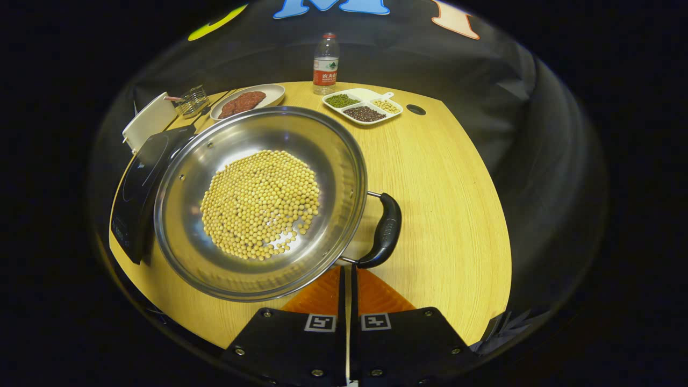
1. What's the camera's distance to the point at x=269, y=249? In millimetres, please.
168 millimetres.
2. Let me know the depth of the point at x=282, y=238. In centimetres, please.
17.8 centimetres.
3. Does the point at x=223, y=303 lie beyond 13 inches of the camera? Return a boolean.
False
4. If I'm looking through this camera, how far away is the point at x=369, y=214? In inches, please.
8.4 inches.
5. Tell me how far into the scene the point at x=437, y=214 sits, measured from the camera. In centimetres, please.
21.7 centimetres.
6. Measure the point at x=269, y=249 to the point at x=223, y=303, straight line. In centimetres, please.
11.3 centimetres.
